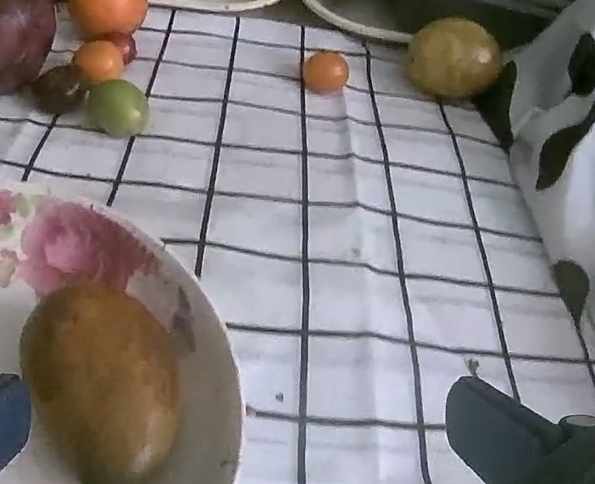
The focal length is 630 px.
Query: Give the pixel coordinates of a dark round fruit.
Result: (60, 87)
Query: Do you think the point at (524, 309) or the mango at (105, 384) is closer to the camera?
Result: Should be the mango at (105, 384).
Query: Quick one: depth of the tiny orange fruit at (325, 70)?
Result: About 38.2 centimeters.
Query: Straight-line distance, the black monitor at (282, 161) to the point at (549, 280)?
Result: I don't see any black monitor in this image.
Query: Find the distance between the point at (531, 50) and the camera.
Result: Maybe 40.2 centimeters.
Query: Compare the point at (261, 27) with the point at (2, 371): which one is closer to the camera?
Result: The point at (2, 371), it seems.
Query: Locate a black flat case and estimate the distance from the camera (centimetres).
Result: There isn't a black flat case in this view.
